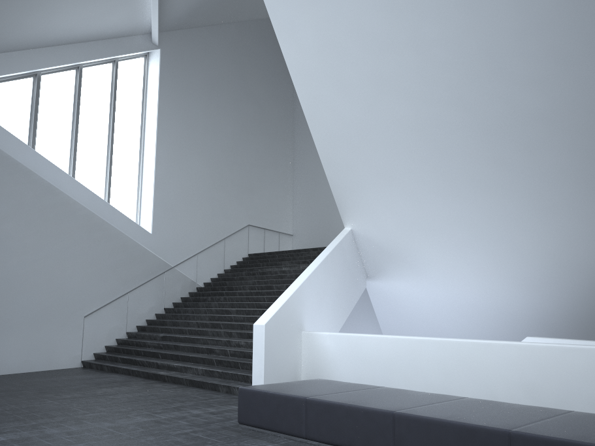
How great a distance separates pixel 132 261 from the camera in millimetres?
16476

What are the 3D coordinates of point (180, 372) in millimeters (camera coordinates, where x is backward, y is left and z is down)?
(-12261, 2483, 3174)

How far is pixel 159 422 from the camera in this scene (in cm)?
773

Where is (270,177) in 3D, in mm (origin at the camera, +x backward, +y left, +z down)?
(-23431, 1115, -1853)

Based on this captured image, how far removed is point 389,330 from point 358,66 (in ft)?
34.6

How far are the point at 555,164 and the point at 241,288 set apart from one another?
10.0m

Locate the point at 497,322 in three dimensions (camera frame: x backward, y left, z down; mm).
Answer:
(-14619, -4990, 2496)

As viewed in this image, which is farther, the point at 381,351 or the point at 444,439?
the point at 381,351

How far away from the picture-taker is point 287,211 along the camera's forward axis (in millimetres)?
24475

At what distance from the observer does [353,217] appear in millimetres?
15171

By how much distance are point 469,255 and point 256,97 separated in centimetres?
1250

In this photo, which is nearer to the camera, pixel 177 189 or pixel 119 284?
pixel 119 284

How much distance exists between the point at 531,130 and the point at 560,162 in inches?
29.6

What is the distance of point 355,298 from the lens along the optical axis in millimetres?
15775

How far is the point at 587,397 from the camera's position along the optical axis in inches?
310

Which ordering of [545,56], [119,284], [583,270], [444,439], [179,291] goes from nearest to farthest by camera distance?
[444,439], [545,56], [583,270], [119,284], [179,291]

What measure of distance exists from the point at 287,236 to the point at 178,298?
728cm

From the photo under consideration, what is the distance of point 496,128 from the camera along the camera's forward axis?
1003cm

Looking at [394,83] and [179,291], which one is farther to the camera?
[179,291]

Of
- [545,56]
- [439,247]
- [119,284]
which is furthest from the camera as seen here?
[119,284]

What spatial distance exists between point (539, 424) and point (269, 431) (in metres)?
2.99

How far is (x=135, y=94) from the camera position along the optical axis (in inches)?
702

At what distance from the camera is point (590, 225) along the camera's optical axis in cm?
1035
